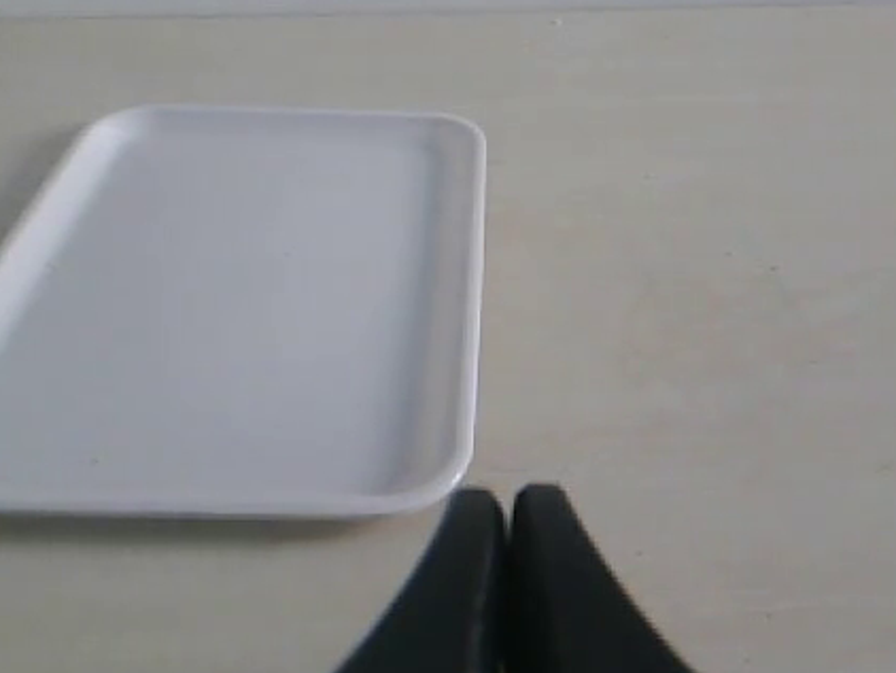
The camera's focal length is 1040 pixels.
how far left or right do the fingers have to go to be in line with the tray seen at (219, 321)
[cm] 11.2 centimetres left
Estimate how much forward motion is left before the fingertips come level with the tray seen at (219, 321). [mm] 278 millimetres
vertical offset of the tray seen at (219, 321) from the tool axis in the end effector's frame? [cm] 8.5 centimetres down
